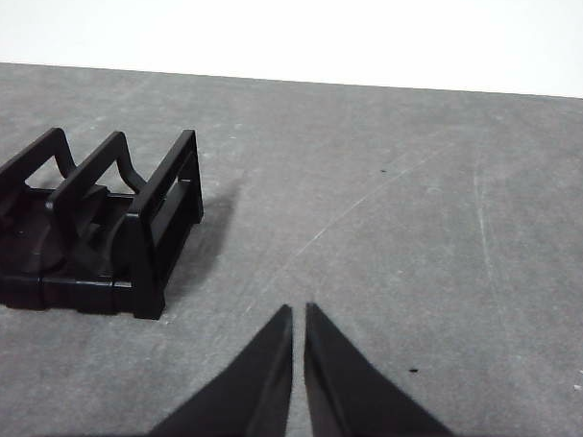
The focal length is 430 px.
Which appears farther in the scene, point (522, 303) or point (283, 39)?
point (283, 39)

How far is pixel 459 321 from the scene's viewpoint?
0.284m

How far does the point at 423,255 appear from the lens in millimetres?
340

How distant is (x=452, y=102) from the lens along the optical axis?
0.652m

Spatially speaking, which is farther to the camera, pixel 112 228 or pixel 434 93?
pixel 434 93

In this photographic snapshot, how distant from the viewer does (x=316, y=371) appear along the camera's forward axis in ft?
0.314

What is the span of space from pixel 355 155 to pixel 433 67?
28.7cm

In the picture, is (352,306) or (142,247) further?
(352,306)

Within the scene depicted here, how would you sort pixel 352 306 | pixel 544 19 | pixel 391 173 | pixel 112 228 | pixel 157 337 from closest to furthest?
pixel 157 337, pixel 352 306, pixel 112 228, pixel 391 173, pixel 544 19

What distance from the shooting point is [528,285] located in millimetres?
315

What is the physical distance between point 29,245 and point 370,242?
0.799 feet

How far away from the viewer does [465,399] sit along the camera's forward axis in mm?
237

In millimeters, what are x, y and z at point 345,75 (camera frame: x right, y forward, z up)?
(85, 686, 228)

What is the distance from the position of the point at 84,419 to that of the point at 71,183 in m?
0.126

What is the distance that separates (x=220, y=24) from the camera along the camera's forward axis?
2.156 feet

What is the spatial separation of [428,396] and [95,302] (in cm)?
20.7

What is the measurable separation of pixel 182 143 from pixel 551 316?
277mm

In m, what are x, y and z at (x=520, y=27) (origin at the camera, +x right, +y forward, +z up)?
(0.336, 0.632, 0.281)

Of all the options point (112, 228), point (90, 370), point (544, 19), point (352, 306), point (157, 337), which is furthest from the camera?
point (544, 19)

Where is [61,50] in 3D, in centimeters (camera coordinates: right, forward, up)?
(-36.4, 69.3, 26.7)

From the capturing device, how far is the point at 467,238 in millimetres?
361

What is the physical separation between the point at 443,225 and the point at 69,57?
64.0 cm

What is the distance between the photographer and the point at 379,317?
285 millimetres
